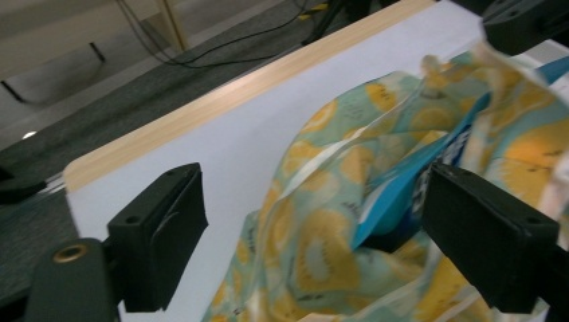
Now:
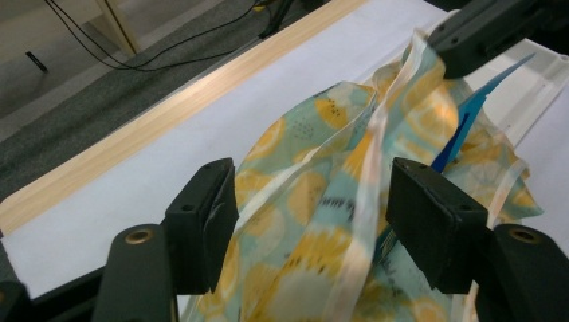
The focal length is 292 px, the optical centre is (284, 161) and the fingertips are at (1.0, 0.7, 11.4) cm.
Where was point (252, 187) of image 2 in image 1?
[306, 155]
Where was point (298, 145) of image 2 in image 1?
[347, 123]
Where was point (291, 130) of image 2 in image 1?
[342, 110]
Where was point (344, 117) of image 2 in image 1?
[392, 101]
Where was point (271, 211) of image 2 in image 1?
[324, 174]
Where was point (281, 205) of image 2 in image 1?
[333, 170]
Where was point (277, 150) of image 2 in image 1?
[328, 127]
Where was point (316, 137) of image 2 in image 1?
[364, 118]
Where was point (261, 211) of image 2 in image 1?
[314, 174]
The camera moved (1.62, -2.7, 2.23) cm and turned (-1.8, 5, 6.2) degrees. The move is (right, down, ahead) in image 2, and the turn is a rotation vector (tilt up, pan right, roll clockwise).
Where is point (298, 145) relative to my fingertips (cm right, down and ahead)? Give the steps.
Match in image 1: (347, 123)
Lens distortion: small
Without the rotation = (347, 123) rotated by (1.8, -5, -6.2) degrees = (316, 109)
Parallax in y = 109 - 145 = -36 px
Pixels from centre = 109 - 161 = -52 px
Depth = (focal length * move down - pixels from centre * move ahead) / parallax = (292 * (-2.7) - (-52) * 2.23) / (-36) = (-788.4 - (-115.96)) / (-36) = -672.44 / (-36) = 18.7 cm
Right of the camera = (x - centre x) * depth / focal length = (298 - 284) * 18.7 / 292 = 0.9 cm
Down from the camera = (y - centre y) * depth / focal length = (145 - 161) * 18.7 / 292 = -1.0 cm
From the fingertips = (right, down, depth) - fingertips = (0.9, -1.0, 18.7) - (1.0, 0.7, 11.4) = (-0.1, -1.7, 7.3) cm
If I closed now, would that point be between the fingertips? no
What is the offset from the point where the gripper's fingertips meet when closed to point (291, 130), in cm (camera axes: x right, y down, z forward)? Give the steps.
Match in image 1: (342, 110)
Lens distortion: small
Without the rotation = (342, 110) rotated by (1.8, -5, -6.2) degrees = (310, 97)
Parallax in y = 97 - 130 = -33 px
Pixels from centre = 97 - 161 = -64 px
Depth = (focal length * move down - pixels from centre * move ahead) / parallax = (292 * (-2.7) - (-64) * 2.23) / (-33) = (-788.4 - (-142.72)) / (-33) = -645.68 / (-33) = 19.6 cm
Right of the camera = (x - centre x) * depth / focal length = (291 - 284) * 19.6 / 292 = 0.5 cm
Down from the camera = (y - centre y) * depth / focal length = (130 - 161) * 19.6 / 292 = -2.1 cm
From the fingertips = (right, down, depth) - fingertips = (0.5, -2.1, 19.6) - (1.0, 0.7, 11.4) = (-0.5, -2.8, 8.2) cm
If I closed now, would that point be between the fingertips? no
